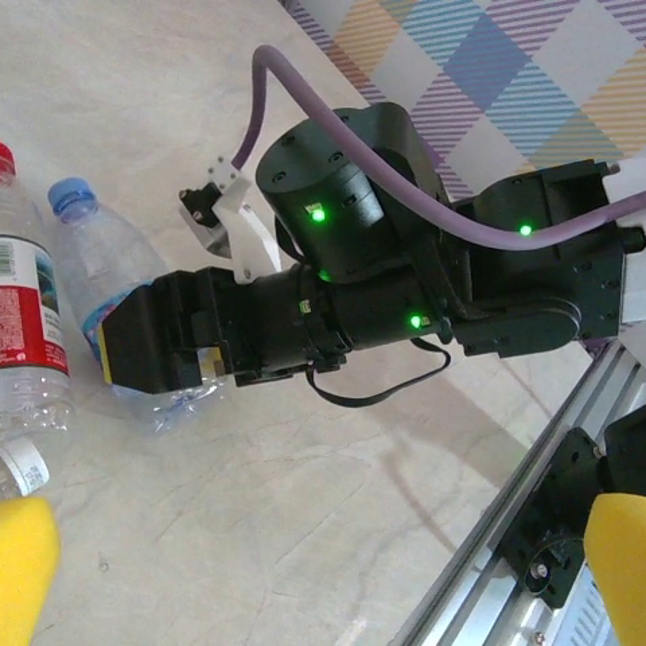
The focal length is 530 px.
[request] Measuring the gap starting at the blue bottle at pixel [96, 276] and ending at the gripper, which direction would the ruler point, from the camera's view, left or right?
[reply] right
[request] Would a small pan to the left move the blue bottle at pixel [96, 276] closer to the edge of the picture?
[reply] no
[request] In a left-right flipped copy of this image, is the red bottle at pixel [2, 310] to the right or left of the gripper?
[reply] right
